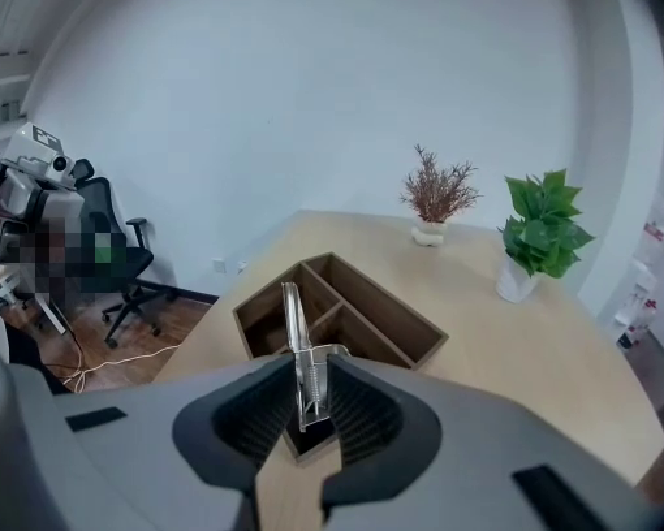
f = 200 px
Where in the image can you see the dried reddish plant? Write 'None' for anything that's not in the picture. (436, 190)
